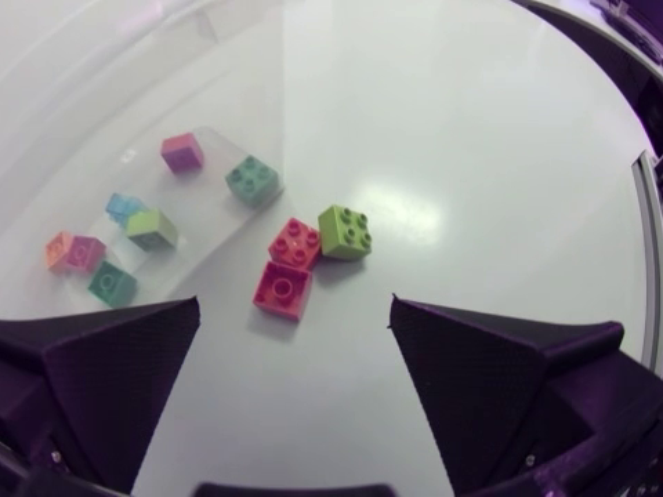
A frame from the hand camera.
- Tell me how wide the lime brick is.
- Roughly 0.035 m.
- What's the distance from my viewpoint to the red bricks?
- Close to 0.213 m.
